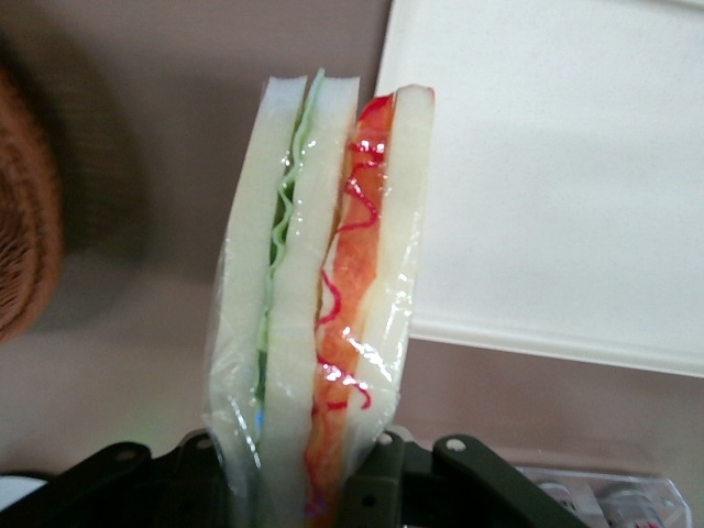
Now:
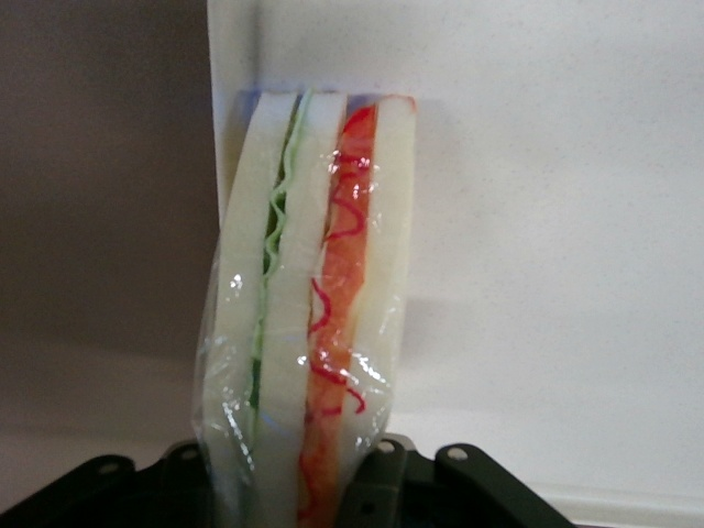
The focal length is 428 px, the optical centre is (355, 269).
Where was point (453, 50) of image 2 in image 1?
[504, 34]
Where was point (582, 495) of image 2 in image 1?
[556, 340]
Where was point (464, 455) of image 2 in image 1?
on the gripper
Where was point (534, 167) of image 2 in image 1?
[538, 100]
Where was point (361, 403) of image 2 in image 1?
moved
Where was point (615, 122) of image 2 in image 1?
[580, 77]
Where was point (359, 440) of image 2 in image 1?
moved
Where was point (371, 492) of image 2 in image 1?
on the gripper
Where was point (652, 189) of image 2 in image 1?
[599, 116]
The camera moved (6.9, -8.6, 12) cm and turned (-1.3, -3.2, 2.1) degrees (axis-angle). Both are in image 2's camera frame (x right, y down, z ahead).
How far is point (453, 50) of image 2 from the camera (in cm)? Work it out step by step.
In image 1: (504, 34)
Lens distortion: small
Without the rotation = (504, 34) rotated by (1.3, 3.2, -2.1) degrees = (524, 10)
Shift in x = 524 − 453 = 71 px
Pixels from centre = 524 − 355 = 169 px
Depth = (focal length × move right − pixels from centre × move ahead) / shift = (428 × 6.9 − 169 × 12) / 71 = (2953.2 − 2028) / 71 = 925.2 / 71 = 13.0 cm
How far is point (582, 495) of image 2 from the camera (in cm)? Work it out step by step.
In image 1: (556, 340)
Lens distortion: small
Without the rotation = (556, 340) rotated by (1.3, 3.2, -2.1) degrees = (588, 324)
Shift in y = 324 − 495 = -171 px
Pixels from centre = 324 − 269 = 55 px
Depth = (focal length × move down − pixels from centre × move ahead) / shift = (428 × (-8.6) − 55 × 12) / (-171) = (-3680.8 − 660) / (-171) = -4340.8 / (-171) = 25.4 cm
